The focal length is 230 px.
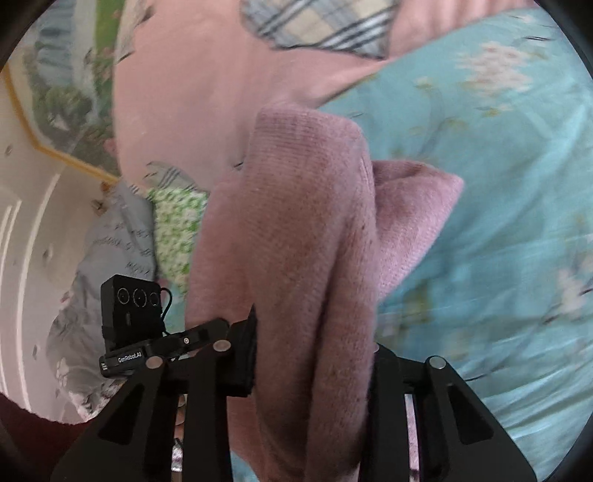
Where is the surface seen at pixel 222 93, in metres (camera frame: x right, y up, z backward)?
(-0.105, 0.223, -0.266)

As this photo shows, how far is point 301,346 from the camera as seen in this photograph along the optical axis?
0.076m

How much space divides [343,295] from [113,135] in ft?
3.873

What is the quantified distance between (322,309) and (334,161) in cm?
5.6

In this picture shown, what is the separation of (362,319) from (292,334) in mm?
25

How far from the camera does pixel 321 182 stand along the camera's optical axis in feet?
0.271

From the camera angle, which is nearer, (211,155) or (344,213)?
(344,213)

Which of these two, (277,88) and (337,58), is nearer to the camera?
(337,58)

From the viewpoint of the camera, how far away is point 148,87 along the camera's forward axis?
243mm

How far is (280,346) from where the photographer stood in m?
0.078

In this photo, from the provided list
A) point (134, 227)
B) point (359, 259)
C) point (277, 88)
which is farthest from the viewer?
point (134, 227)

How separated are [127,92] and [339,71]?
0.357 metres

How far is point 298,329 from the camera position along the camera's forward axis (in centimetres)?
7.8

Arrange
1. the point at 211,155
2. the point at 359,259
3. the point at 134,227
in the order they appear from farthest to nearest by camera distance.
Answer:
1. the point at 134,227
2. the point at 211,155
3. the point at 359,259

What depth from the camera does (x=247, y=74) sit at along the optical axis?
23.3cm

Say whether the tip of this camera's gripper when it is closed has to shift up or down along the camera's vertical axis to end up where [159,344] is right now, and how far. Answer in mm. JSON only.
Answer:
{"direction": "down", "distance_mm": 55}

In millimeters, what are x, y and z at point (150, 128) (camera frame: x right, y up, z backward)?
(-286, 235, -342)

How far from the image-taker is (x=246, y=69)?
22.5cm

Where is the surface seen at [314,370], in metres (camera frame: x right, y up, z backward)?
(0.007, -0.045, -0.074)

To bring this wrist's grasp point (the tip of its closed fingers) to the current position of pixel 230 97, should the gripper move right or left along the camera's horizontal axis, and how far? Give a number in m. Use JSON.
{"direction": "left", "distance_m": 0.095}

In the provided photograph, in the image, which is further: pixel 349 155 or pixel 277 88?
pixel 277 88

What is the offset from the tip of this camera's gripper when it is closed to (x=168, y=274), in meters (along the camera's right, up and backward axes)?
(-0.436, -0.060, -0.571)

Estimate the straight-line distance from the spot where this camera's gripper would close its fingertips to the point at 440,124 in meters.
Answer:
0.172

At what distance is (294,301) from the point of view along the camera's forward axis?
80 millimetres

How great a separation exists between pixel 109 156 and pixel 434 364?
1464 mm

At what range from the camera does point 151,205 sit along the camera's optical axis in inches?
27.02

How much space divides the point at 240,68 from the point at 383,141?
208 millimetres
